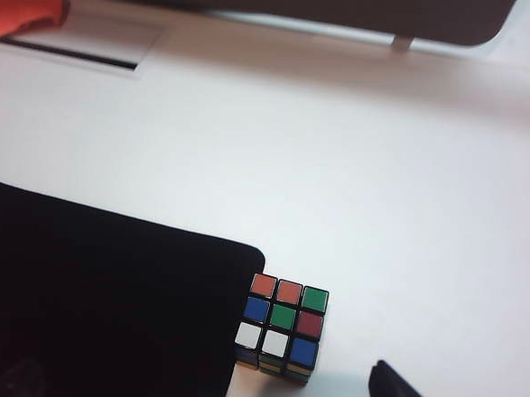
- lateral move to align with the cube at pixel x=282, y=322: 3.1 cm to the right
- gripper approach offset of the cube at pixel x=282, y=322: 14.3 cm
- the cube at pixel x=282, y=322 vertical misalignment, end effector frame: 13.1 cm down
